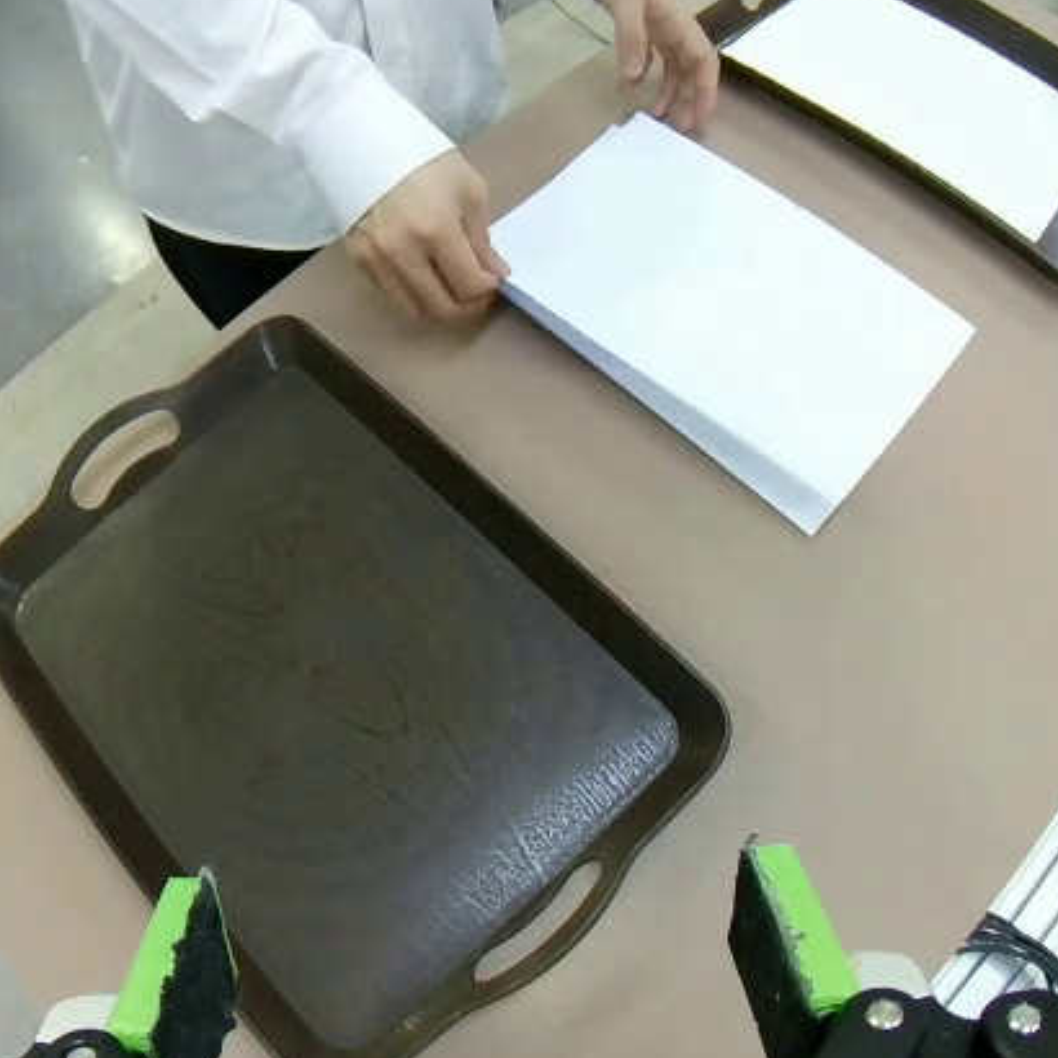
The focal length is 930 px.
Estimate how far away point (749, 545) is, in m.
0.513
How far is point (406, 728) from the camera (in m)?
0.500
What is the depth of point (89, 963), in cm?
48.0
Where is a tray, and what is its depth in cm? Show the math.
Location: (310, 669)
Edge pixels: (145, 888), (502, 501)
Apparent size = √((502 − 145)² + (888 − 501)²) = 527 px
Real size ≈ 29.0 cm
Depth = focal length × real size ÷ apparent size = 930 × 29.0 ÷ 527 = 51.2 cm
